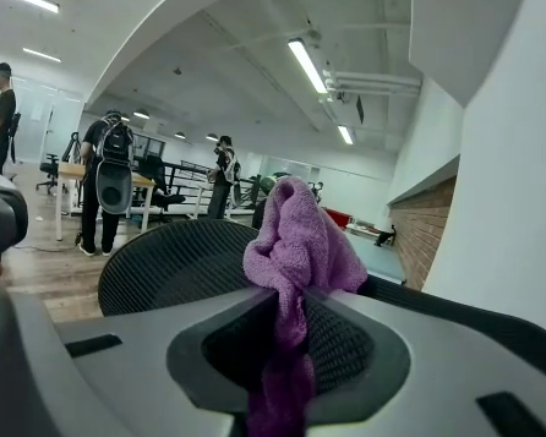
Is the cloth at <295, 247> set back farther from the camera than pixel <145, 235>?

no

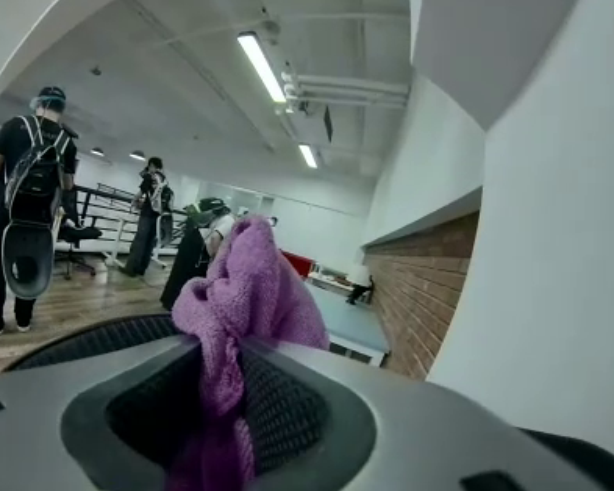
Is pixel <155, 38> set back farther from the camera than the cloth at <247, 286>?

yes

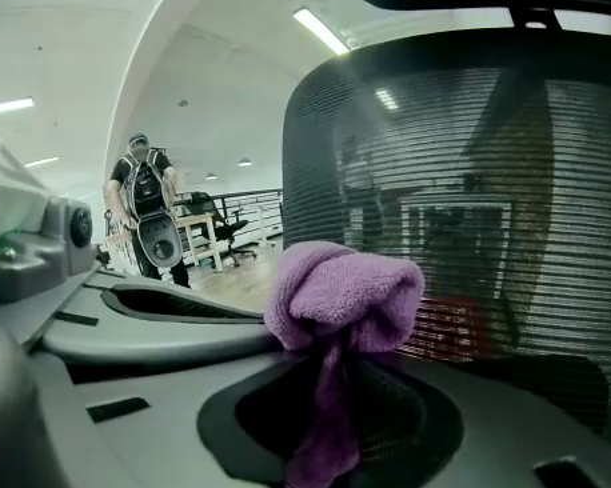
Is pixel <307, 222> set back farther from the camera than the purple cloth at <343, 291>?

yes

